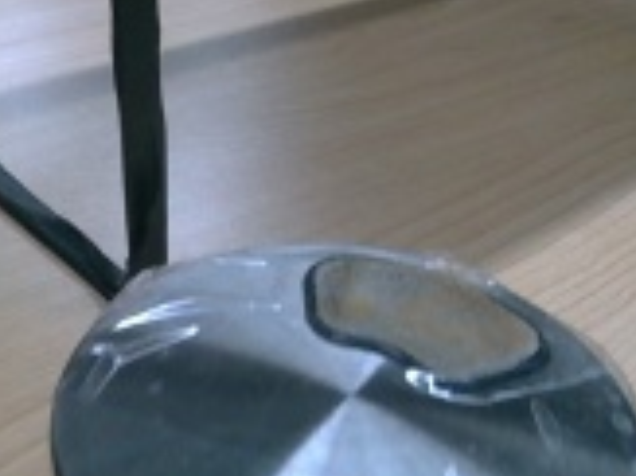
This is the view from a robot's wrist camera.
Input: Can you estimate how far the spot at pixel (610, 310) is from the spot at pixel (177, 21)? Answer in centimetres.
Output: 27.4 cm.
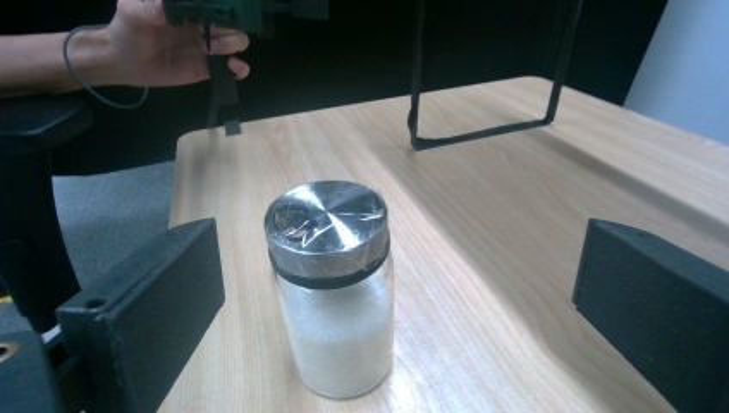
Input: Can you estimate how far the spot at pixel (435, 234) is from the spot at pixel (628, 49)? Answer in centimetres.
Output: 154.5 cm.
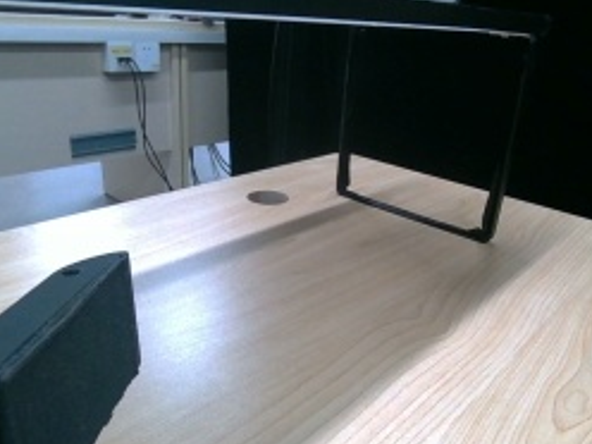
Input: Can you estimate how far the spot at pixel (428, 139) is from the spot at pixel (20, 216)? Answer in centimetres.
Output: 159.0 cm.
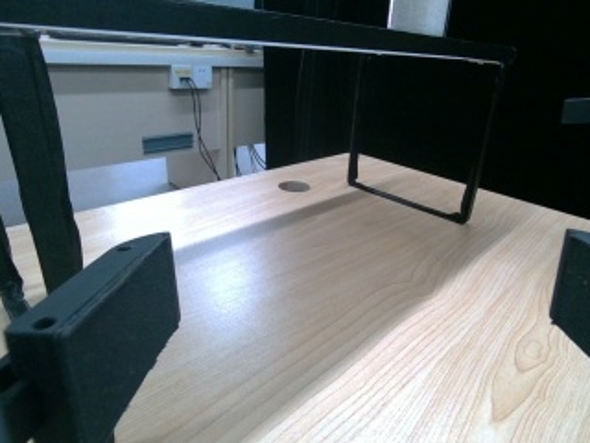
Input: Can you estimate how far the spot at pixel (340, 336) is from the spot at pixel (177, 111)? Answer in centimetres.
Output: 151.8 cm.
